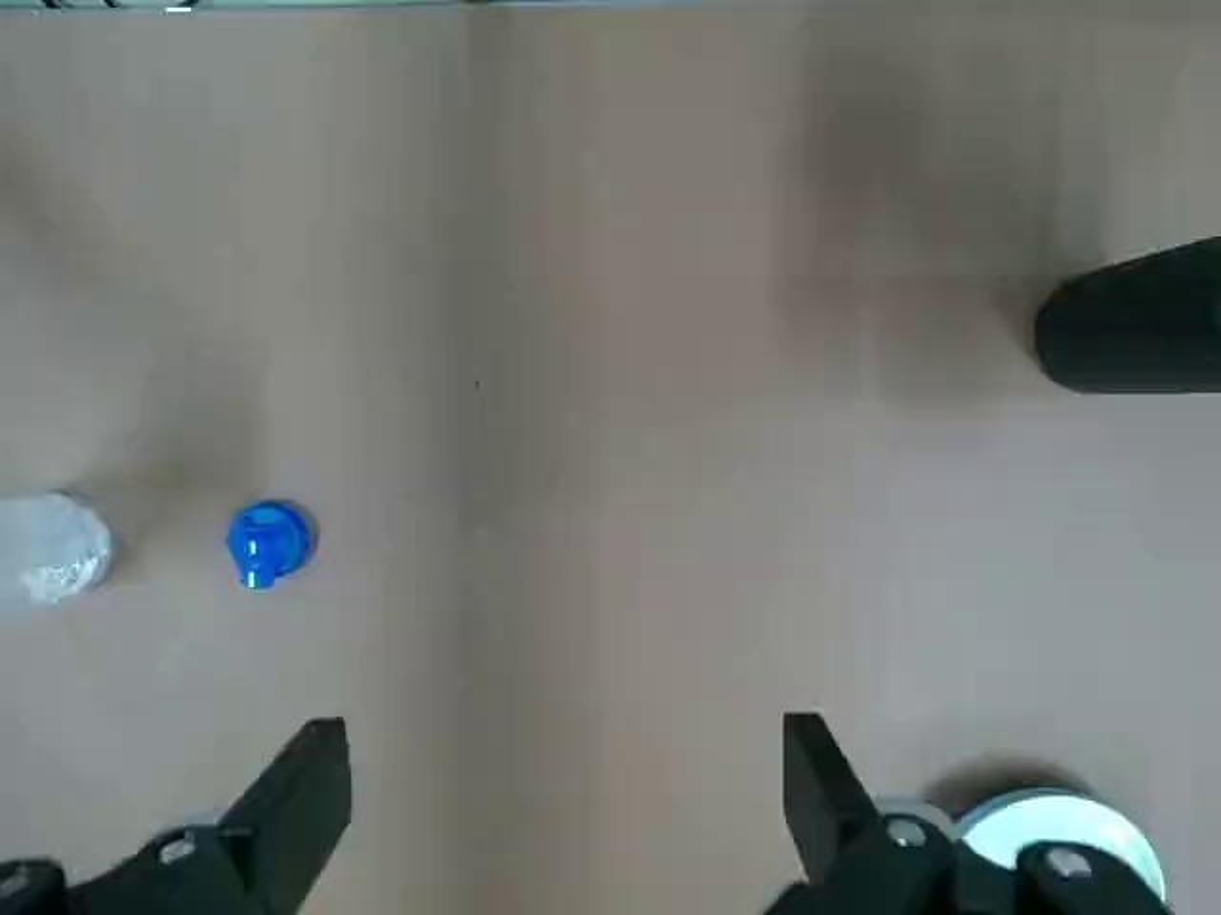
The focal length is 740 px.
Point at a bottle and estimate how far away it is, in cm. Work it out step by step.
Location: (58, 548)
Edges: (56, 492), (56, 601)
Size in the image = 601 - 492 = 109 px
True size ~ 9.1 cm
Distance from the camera = focal length * true size / size in the image = 740 * 9.1 / 109 = 61.8 cm
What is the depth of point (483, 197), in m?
0.592
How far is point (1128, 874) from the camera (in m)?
0.089
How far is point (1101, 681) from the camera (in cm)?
61.7
